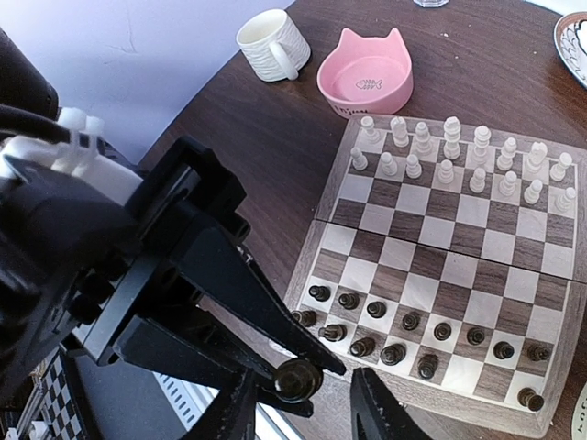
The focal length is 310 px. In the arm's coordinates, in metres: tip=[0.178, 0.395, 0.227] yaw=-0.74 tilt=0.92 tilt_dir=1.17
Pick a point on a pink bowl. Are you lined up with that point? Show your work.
Pink bowl: pixel (365, 77)
Spot straight below the gripper: (314, 381)
Offset right in the image ~ 0.017 m
Offset up in the image ~ 0.351 m
Image right, in the arm's axes = (cos(yaw), sin(yaw)) = (cos(-0.74), sin(-0.74)) = (0.738, -0.674)
Image up, in the arm's axes = (-sin(yaw), cos(yaw)) = (0.674, 0.738)
Move = offset right * image right + offset up * image up = 0.017 * (0.738, -0.674) + 0.351 * (0.674, 0.738) = (0.249, 0.248) m
Target = tip + move = (0.178, 0.395) + (0.249, 0.248) = (0.427, 0.643) m
Length of the move = sqrt(0.249**2 + 0.248**2) = 0.351 m
Lined up (within 0.02 m)? 0.351 >= 0.02, so no
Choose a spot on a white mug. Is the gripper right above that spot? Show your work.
White mug: pixel (271, 43)
Spot straight below the gripper: (314, 381)
Offset right in the image ~ -0.095 m
Offset up in the image ~ 0.409 m
Image right, in the arm's axes = (cos(yaw), sin(yaw)) = (cos(-0.74), sin(-0.74)) = (0.738, -0.674)
Image up, in the arm's axes = (-sin(yaw), cos(yaw)) = (0.674, 0.738)
Move = offset right * image right + offset up * image up = -0.095 * (0.738, -0.674) + 0.409 * (0.674, 0.738) = (0.206, 0.366) m
Target = tip + move = (0.178, 0.395) + (0.206, 0.366) = (0.384, 0.761) m
Length of the move = sqrt(0.206**2 + 0.366**2) = 0.420 m
Lined up (within 0.02 m)? 0.420 >= 0.02, so no
